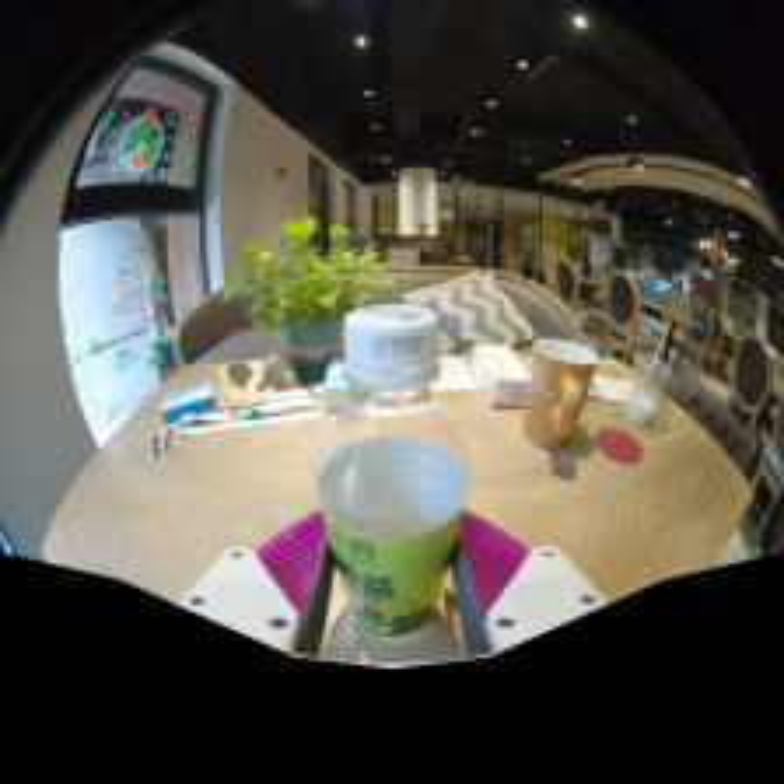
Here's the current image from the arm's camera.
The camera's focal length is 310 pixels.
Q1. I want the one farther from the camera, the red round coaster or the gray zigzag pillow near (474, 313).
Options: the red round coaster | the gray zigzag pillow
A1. the gray zigzag pillow

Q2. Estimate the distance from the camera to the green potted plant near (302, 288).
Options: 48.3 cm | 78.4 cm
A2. 48.3 cm

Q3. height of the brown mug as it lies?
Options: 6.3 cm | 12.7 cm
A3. 12.7 cm

